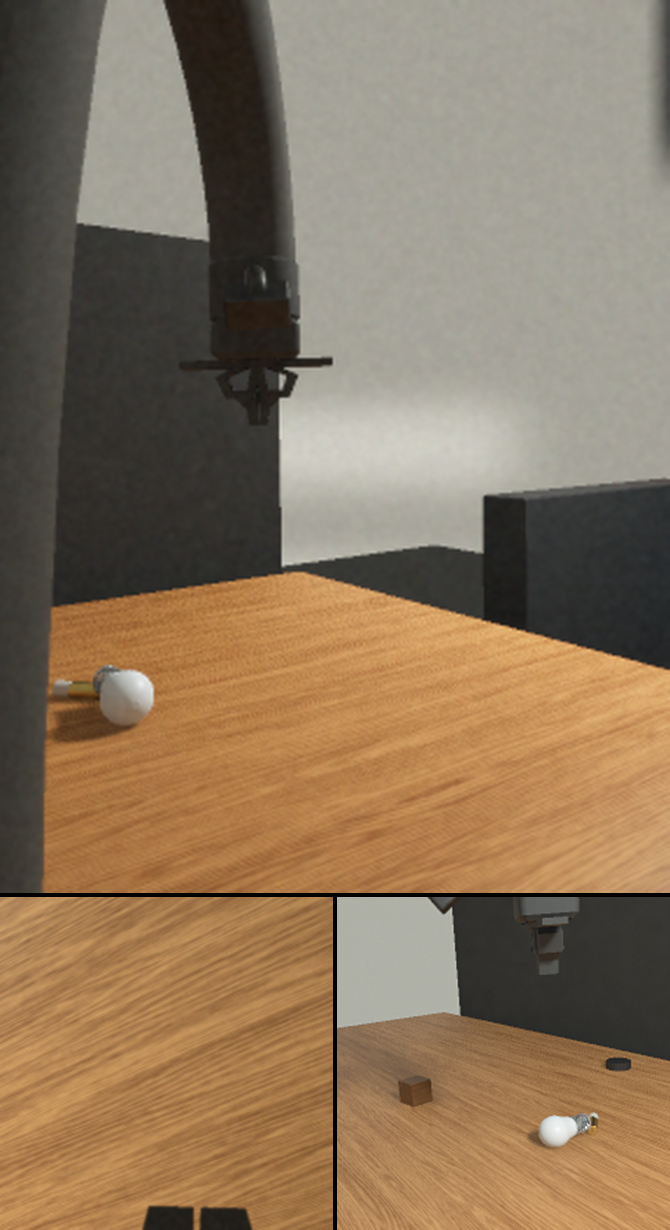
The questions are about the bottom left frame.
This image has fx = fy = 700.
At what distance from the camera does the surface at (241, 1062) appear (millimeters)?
380 mm.

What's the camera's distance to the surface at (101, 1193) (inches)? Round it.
18 in.

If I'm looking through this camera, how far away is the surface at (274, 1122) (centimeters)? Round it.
41 cm.

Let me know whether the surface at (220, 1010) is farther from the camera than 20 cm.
Yes.

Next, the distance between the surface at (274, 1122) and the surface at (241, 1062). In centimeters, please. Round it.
5 cm.

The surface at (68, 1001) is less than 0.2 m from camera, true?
No.

